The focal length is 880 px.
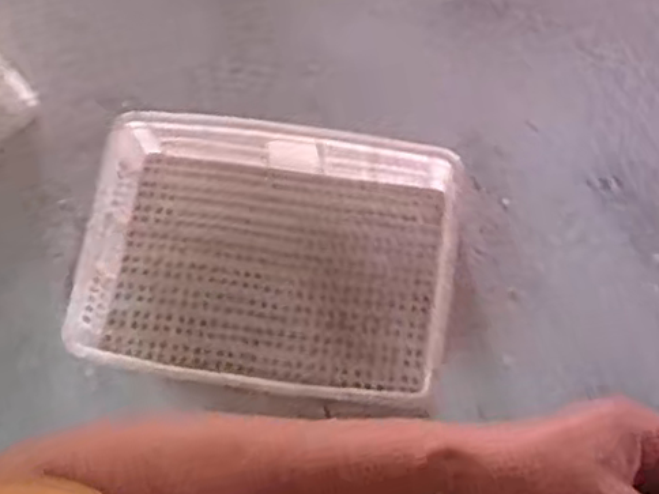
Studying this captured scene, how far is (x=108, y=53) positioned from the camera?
1.602 metres

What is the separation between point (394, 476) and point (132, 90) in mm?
1274

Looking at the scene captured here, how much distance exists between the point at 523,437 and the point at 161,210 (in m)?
1.171

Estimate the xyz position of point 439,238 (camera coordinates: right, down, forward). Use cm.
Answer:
(18.1, -1.3, 145.1)

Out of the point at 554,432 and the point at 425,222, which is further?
the point at 425,222

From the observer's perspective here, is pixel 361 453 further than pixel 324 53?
No

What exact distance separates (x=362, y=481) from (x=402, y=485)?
0.018 m

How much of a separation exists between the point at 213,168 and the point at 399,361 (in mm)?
463

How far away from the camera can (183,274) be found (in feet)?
4.875

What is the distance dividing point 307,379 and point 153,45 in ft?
2.183

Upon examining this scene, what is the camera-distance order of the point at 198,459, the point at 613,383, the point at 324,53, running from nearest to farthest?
the point at 198,459, the point at 613,383, the point at 324,53

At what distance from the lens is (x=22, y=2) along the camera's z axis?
1.671m

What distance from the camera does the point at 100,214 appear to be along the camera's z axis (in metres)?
1.435

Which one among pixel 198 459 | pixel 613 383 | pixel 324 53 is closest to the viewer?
pixel 198 459

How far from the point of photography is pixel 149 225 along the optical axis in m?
1.493

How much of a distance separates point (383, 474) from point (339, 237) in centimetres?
110.9

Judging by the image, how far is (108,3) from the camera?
5.427 feet

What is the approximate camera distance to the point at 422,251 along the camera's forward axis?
146.7 centimetres

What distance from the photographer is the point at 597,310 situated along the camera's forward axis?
1448mm

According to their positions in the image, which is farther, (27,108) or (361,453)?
(27,108)

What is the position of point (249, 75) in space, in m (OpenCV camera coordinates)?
(-0.138, -0.299, 1.545)

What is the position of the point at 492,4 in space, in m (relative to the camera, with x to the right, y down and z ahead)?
(0.298, -0.444, 1.608)

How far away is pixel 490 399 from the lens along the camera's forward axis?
1.398 m
